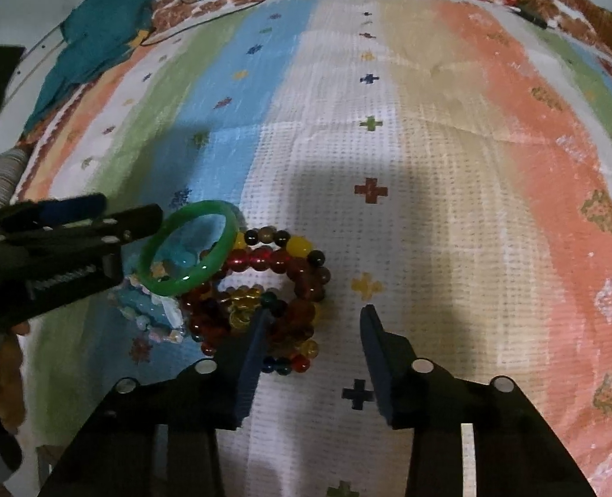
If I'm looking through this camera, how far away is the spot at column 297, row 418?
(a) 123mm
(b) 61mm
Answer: (a) 123mm
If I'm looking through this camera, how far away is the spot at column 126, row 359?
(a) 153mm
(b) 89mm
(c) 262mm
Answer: (a) 153mm
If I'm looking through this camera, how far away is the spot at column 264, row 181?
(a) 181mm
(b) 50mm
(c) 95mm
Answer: (a) 181mm
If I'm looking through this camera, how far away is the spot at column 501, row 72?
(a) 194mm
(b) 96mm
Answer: (a) 194mm
